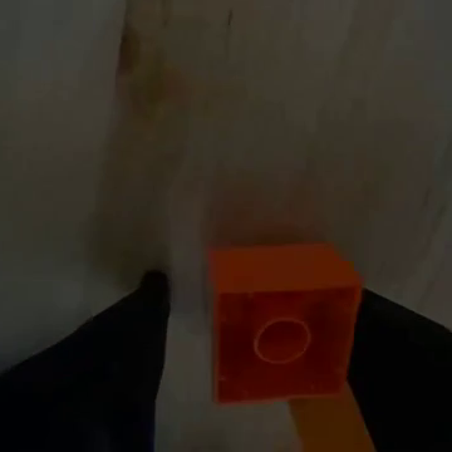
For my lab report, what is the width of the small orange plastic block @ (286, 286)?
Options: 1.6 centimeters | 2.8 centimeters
2.8 centimeters
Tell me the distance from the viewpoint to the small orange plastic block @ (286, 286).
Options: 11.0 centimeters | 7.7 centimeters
7.7 centimeters
